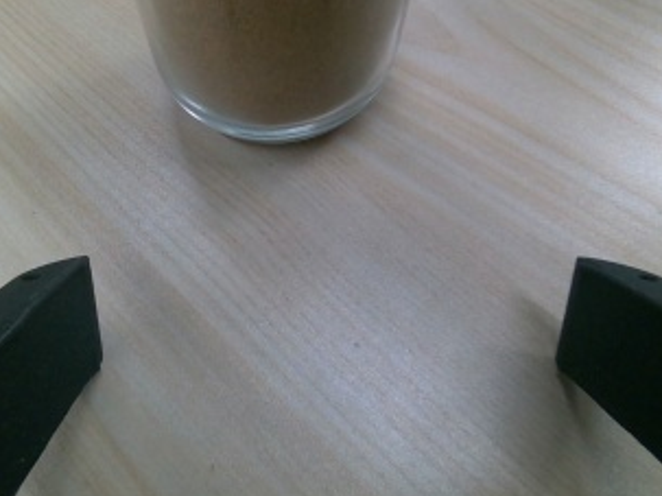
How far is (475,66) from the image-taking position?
0.610ft

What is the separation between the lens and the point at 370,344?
0.134 meters

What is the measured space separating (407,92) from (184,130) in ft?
0.270

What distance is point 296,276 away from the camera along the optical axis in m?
0.142

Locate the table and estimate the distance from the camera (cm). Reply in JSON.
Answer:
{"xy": [348, 344], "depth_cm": 13.4}

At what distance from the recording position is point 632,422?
0.297 feet

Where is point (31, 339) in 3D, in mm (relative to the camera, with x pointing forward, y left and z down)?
(70, 47, 15)

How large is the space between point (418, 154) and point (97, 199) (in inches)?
4.27

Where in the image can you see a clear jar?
(278,53)

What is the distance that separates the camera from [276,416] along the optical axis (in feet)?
0.406

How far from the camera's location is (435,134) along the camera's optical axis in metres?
0.170

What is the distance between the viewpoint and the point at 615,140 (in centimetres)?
17.3

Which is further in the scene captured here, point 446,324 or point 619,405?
point 446,324

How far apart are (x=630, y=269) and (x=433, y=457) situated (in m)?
0.064

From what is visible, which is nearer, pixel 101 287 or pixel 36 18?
pixel 101 287

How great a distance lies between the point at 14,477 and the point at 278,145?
0.122 m

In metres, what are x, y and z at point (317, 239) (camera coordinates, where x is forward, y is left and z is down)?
(0.148, 0.004, -0.003)

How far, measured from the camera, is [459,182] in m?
0.161
